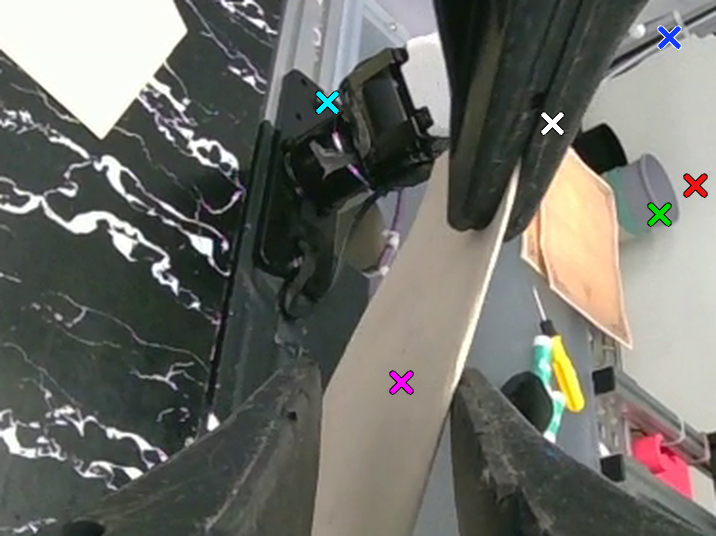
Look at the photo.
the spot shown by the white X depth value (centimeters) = 13.9
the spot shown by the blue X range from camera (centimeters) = 82.8
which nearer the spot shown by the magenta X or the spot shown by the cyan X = spot shown by the magenta X
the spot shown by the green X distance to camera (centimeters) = 261.3
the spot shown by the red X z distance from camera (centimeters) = 285.9
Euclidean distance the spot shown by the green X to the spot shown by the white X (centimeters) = 265.0
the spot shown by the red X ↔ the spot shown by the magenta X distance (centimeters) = 297.5
